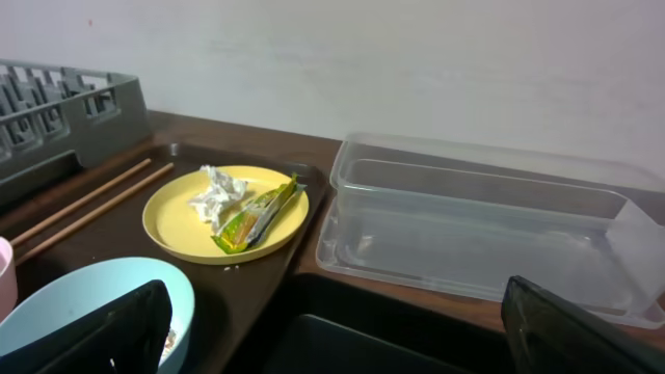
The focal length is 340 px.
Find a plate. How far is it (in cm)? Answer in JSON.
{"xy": [177, 230], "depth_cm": 37.4}
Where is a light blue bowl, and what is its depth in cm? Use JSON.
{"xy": [100, 282], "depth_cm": 25.9}
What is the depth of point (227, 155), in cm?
53.2
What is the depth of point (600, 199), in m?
0.372
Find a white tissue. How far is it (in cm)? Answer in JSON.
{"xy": [227, 188], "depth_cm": 40.0}
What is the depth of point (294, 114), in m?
0.635
